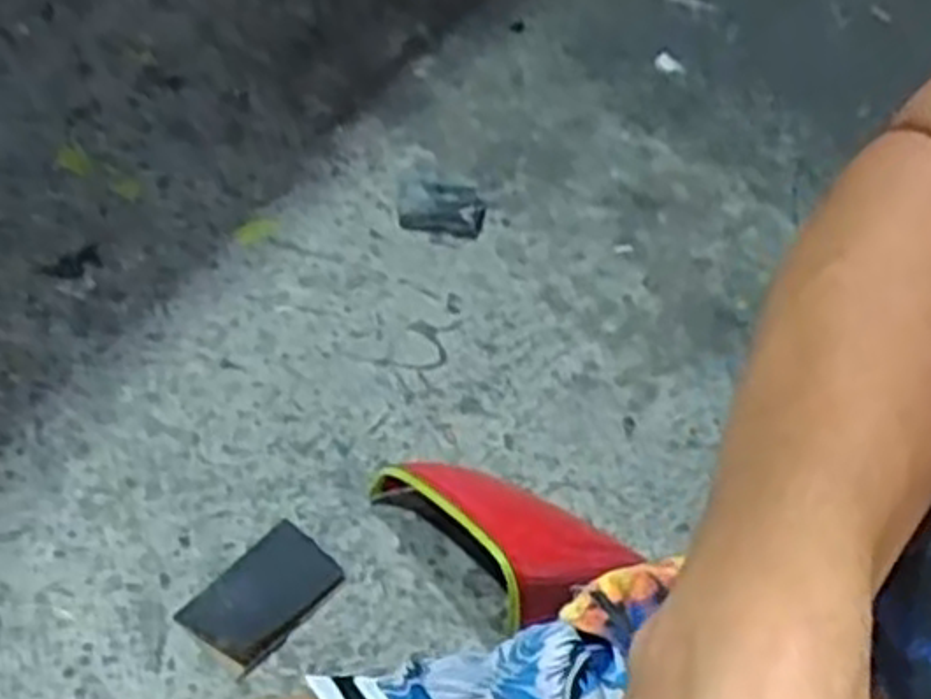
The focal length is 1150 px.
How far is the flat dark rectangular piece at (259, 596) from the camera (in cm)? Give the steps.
Opposite edges: (315, 541), (210, 646)
True span ≈ 11.2 cm
Span in the image = √((315 − 210)² + (646 − 541)²) = 148 px
Depth = focal length × true span / span in the image = 1150 × 11.2 / 148 = 87.0 cm
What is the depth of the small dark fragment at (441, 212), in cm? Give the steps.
Opposite edges: (398, 201), (485, 215)
True span ≈ 8.1 cm
Span in the image = √((485 − 398)² + (215 − 201)²) = 88 px
Depth = focal length × true span / span in the image = 1150 × 8.1 / 88 = 105.9 cm
